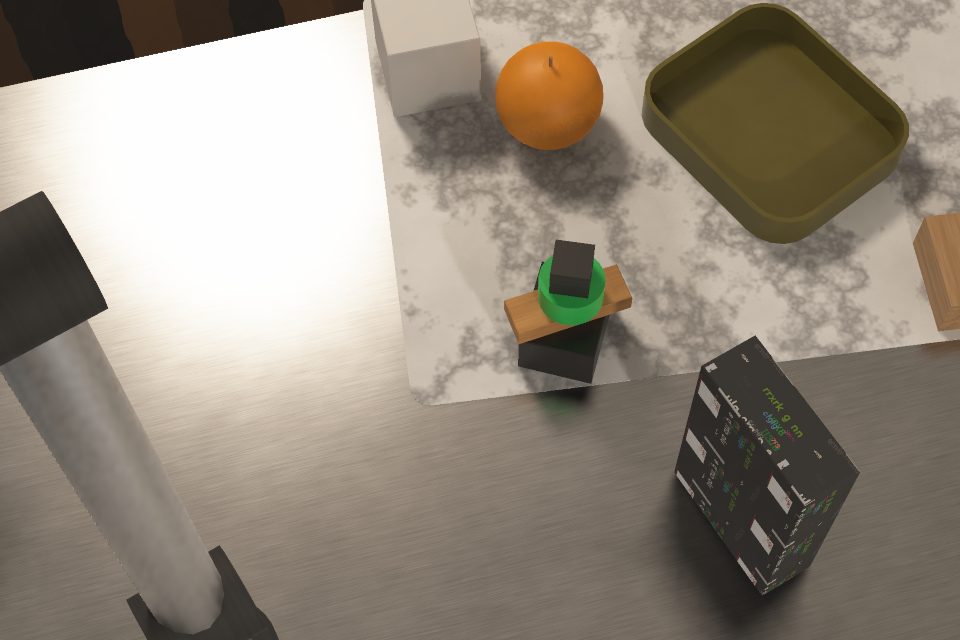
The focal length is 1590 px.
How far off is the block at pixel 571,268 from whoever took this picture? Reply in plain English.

The range from the camera to the block at pixel 571,268 is 102.6 centimeters.

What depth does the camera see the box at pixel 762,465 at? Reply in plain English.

The z-distance from the camera to the box at pixel 762,465 is 91.6 centimeters.

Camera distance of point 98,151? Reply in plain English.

The z-distance from the camera to point 98,151 is 119.9 centimeters.

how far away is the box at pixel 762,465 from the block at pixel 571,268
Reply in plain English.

The actual distance between the block at pixel 571,268 and the box at pixel 762,465 is close to 19.1 centimeters.

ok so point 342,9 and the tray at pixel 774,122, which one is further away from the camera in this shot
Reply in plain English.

Between point 342,9 and the tray at pixel 774,122, the greater distance from the camera belongs to point 342,9.

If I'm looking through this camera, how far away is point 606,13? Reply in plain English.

Looking through the camera, point 606,13 is about 125.3 centimeters away.

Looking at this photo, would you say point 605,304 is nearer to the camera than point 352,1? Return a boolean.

True

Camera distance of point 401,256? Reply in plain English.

Point 401,256 lies at roughly 115.4 centimeters from the camera.

